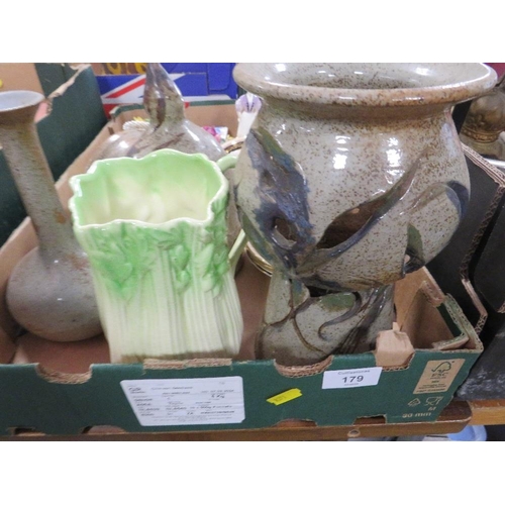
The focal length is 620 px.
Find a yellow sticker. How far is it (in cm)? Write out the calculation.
Location: (285, 396)
Endpoints: (268, 401), (300, 391)
Size in pixels = √((300 - 268)² + (401 - 391)²) = 34 px
Actual size ≈ 3.5 cm
Distance from the camera = focal length × actual size / size in pixels = 620 × 3.5 / 34 = 63.8 cm
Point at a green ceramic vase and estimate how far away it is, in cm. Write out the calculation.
Location: (159, 255)
Endpoints: (134, 160), (187, 358)
Size in pixels = √((187 - 134)² + (358 - 160)²) = 205 px
Actual size ≈ 20.2 cm
Distance from the camera = focal length × actual size / size in pixels = 620 × 20.2 / 205 = 61.1 cm
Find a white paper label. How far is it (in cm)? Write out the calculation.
Location: (186, 401)
Endpoints: (128, 400), (242, 401)
Size in pixels = √((242 - 128)² + (401 - 400)²) = 114 px
Actual size ≈ 11.8 cm
Distance from the camera = focal length × actual size / size in pixels = 620 × 11.8 / 114 = 64.2 cm
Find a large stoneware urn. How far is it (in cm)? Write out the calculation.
Location: (354, 167)
Endpoints: (259, 249), (481, 64)
Size in pixels = √((481 - 259)² + (249 - 64)²) = 289 px
Actual size ≈ 24.5 cm
Distance from the camera = focal length × actual size / size in pixels = 620 × 24.5 / 289 = 52.6 cm
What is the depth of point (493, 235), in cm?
64.1
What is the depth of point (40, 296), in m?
0.71
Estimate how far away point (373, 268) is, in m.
0.55
